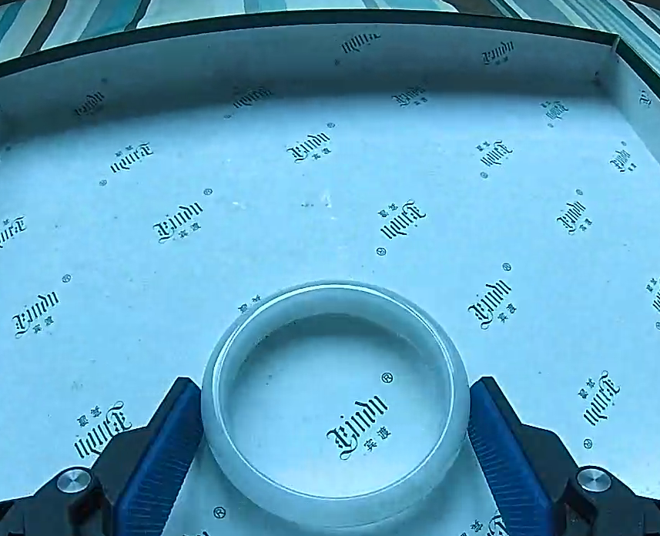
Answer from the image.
Is pixel <39, 343> farther from the camera than pixel <121, 455>, or is it the other way around?
Pixel <39, 343> is more distant.
Is pixel <482, 172> farther from the camera than pixel <574, 311>, or is it the other way around?
Pixel <482, 172> is more distant.
Is pixel <422, 414> farther from the camera than pixel <594, 55>, or is it the other way around?
Pixel <594, 55> is more distant.
Distance of pixel <516, 19> from the lens?
Pixel <516, 19> sits about 196 millimetres away.
